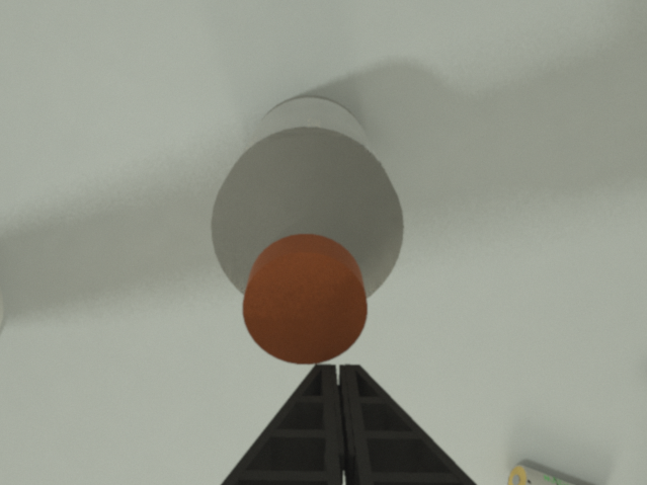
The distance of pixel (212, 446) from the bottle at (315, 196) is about 28 cm.
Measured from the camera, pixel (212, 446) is 38 cm away.
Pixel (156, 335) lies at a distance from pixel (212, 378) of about 5 cm.
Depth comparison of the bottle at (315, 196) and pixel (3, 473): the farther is pixel (3, 473).
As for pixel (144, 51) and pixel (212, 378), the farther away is pixel (212, 378).
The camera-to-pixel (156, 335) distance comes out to 35 cm.
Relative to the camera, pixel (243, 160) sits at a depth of 18 cm.
